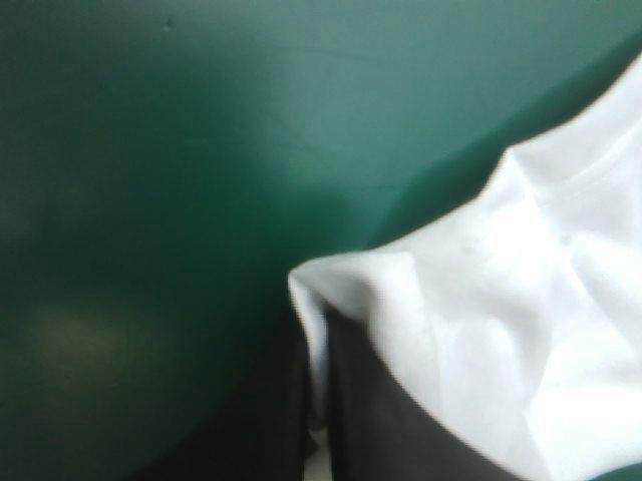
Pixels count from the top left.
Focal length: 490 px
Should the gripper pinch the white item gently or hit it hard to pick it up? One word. Gently
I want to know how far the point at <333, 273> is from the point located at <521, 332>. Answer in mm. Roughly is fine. My estimate is 55 millimeters.
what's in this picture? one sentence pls A crumpled piece of white fabric lies against a dark green surface, seen close up and blurry.
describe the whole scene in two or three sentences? This is a blurry close-up of a smooth green surface that gets darker toward the lower left. A wrinkled white cloth-like item comes in from the right, with a fold that opens onto a dark shadow near the bottom. Not much else can be made out.
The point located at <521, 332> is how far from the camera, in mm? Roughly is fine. That's 127 millimeters.
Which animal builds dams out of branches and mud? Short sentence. Beavers build dams out of branches and mud.
